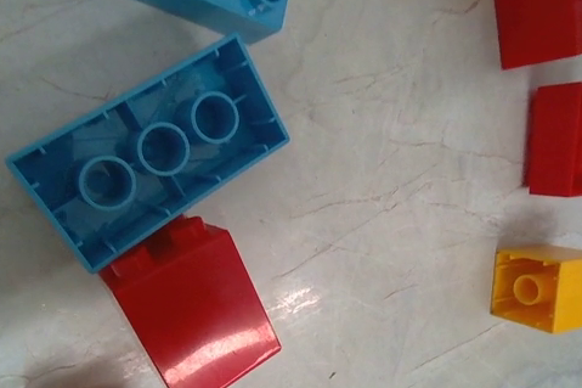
Query: From the camera, how far is the red sloped brick at (192, 315) (cm)?
Result: Depth: 11.9 centimetres.
Query: From the camera, how far is the upturned blue brick at (148, 164) (cm)?
Result: Depth: 12.1 centimetres.
Query: To pick up the red sloped brick at (192, 315), how wide is it across (cm)?
Result: 3.1 centimetres, roughly.
